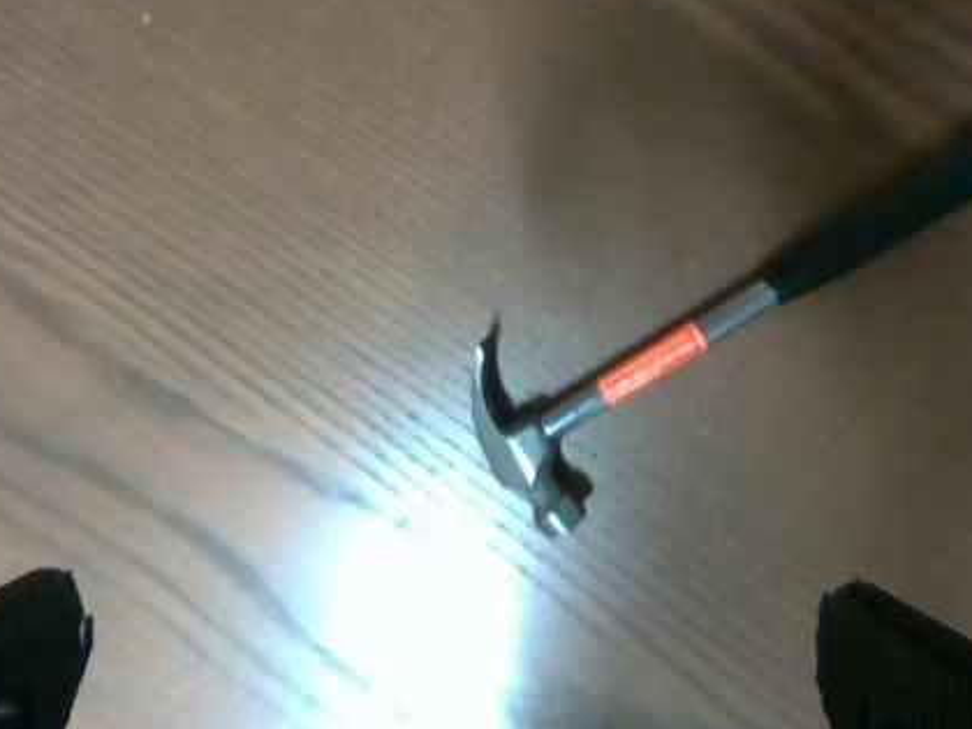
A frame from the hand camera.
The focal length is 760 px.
fingertips to the hammer along approach axis (centimetres): 14
side offset the hammer (centimetres; count right as positive): +2
